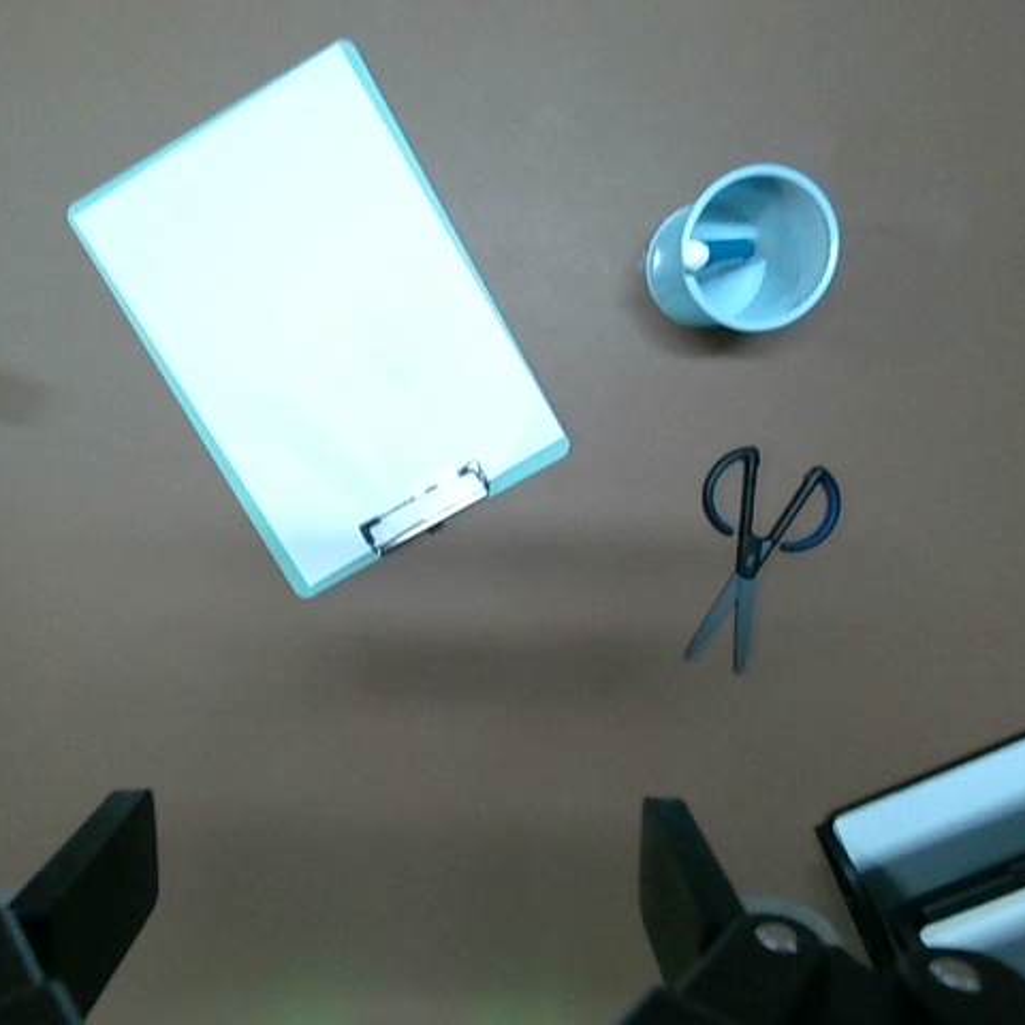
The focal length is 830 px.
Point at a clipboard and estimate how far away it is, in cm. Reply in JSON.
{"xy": [287, 265], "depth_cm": 55.6}
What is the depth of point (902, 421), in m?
0.573
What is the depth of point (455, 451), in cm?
57.5
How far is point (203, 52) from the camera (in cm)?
53.5
